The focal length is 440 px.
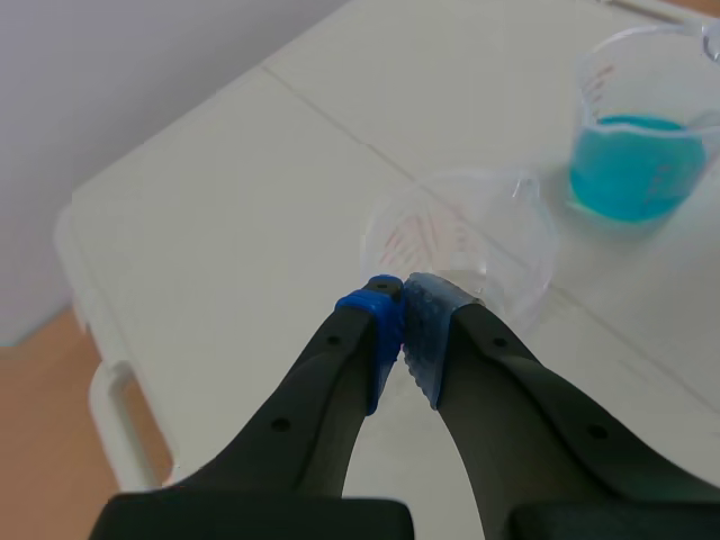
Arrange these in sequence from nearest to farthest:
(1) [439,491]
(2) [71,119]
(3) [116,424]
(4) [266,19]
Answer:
(1) [439,491] < (3) [116,424] < (2) [71,119] < (4) [266,19]

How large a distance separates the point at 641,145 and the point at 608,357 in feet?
0.40

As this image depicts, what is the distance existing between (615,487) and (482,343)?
0.114ft

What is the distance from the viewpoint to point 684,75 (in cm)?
27.3

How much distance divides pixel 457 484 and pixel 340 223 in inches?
8.18

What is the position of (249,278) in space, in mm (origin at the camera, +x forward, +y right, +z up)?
(352, -91, 0)

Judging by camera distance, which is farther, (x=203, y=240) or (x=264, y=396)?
(x=203, y=240)

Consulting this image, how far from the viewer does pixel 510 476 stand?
0.239 ft

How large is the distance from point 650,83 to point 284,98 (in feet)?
1.06

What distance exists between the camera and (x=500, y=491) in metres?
0.08

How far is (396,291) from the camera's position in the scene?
0.11 metres

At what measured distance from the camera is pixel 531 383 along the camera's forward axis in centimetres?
7.1

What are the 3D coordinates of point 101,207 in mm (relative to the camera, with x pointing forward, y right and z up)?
(435, -260, 71)

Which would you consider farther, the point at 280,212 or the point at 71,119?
the point at 71,119

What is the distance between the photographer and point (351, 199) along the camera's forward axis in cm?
36.7

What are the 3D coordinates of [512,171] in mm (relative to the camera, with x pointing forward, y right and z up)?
(342, 115, 83)

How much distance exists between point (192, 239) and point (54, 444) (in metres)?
0.39

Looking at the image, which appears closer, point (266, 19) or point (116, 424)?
point (116, 424)

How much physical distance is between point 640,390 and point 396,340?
0.665 feet

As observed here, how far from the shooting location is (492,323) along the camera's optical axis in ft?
0.29

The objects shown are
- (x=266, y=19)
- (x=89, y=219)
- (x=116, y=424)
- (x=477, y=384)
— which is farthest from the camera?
(x=266, y=19)

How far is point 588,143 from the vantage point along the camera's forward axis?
0.881ft

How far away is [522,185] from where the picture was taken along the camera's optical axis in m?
0.33
